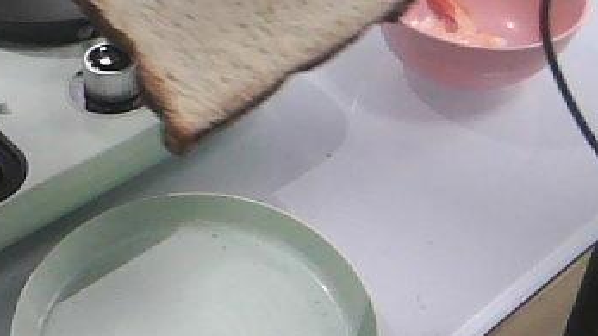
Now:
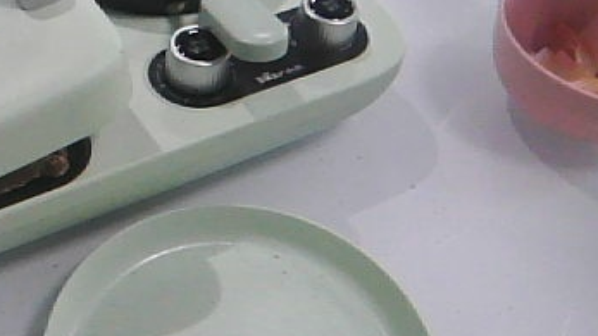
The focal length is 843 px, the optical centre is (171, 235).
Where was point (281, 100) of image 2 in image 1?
hidden
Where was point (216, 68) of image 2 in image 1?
[127, 75]
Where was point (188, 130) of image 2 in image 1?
[111, 134]
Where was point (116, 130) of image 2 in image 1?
[48, 144]
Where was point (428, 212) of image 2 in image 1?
[346, 175]
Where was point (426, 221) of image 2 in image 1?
[346, 183]
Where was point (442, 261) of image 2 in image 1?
[364, 214]
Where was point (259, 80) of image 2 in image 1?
hidden
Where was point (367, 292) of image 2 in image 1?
[300, 250]
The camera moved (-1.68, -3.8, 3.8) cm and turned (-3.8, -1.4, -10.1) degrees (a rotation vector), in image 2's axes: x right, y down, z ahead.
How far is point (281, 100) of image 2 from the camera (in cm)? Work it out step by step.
Same point in image 1: hidden, so can't triangulate
Estimated depth ≈ 44.7 cm
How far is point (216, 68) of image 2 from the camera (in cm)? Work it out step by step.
Same point in image 1: (127, 75)
Lens distortion: small
Corrected for the turn = (127, 75) rotated by (3.8, 1.4, 10.1) degrees = (181, 13)
Parallax in y = 13 − 68 = -55 px
Pixels from centre = 13 − 235 = -222 px
Depth = (focal length × move down − pixels from centre × move ahead) ÷ parallax = (843 × (-3.8) − (-222) × 3.8) ÷ (-55) = (-3203.4 − (-843.6)) ÷ (-55) = -2359.8 ÷ (-55) = 42.9 cm
